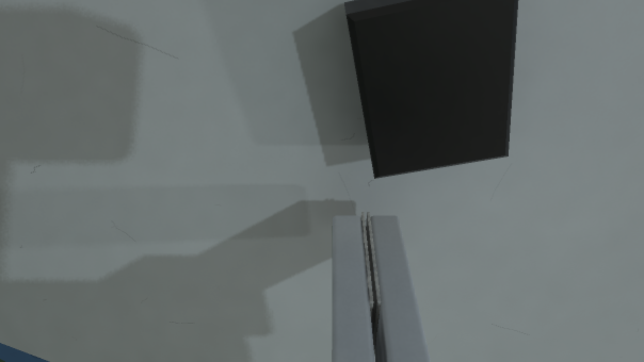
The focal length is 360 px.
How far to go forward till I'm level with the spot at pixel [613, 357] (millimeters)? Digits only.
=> 12
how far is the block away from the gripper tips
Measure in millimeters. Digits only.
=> 58
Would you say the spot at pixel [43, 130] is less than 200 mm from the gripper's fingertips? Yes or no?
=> Yes.
